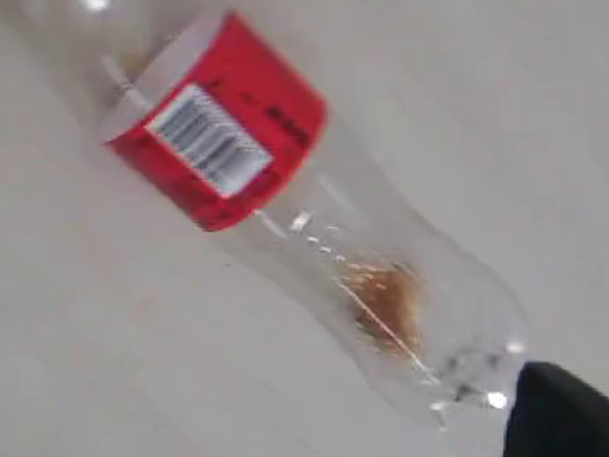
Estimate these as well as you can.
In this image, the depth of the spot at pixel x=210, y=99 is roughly 0.237 m.
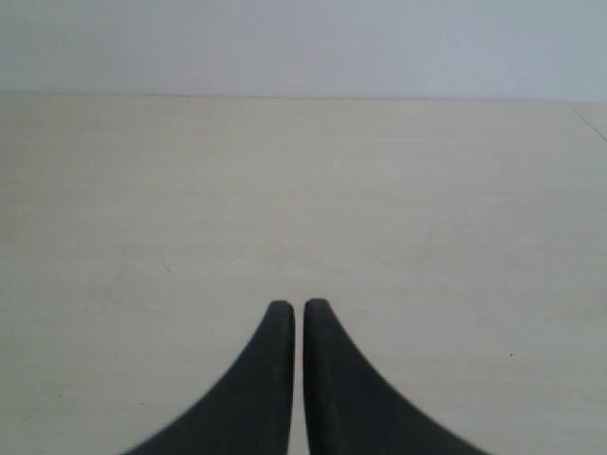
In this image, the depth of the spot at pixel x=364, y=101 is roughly 0.648 m.
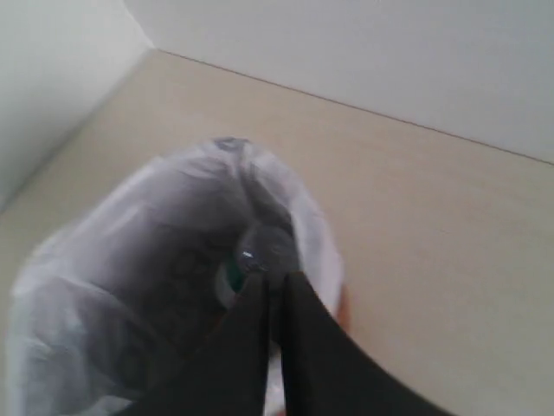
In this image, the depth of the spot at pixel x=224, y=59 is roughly 0.757 m.
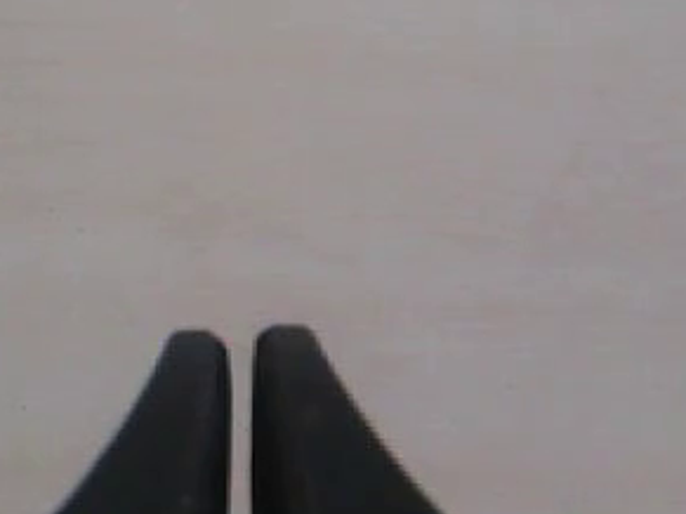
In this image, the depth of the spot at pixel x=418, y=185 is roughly 0.407 m.
